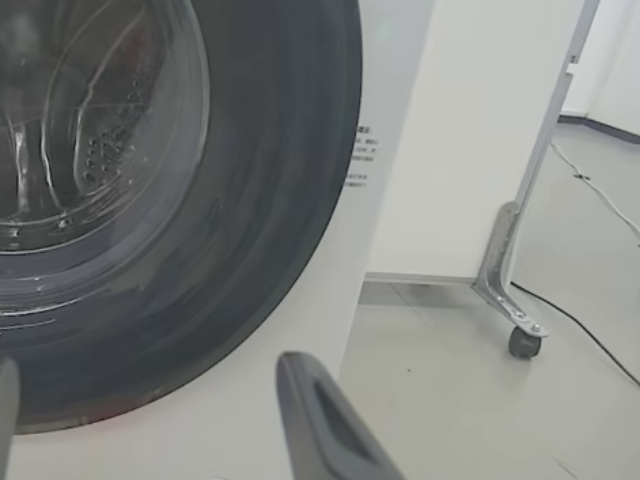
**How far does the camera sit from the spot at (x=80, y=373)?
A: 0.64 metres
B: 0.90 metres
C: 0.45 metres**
C: 0.45 metres

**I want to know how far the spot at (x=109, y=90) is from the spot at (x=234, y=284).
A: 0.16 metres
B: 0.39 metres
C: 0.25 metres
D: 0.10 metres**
A: 0.16 metres

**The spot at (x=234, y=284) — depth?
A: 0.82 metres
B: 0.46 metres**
B: 0.46 metres

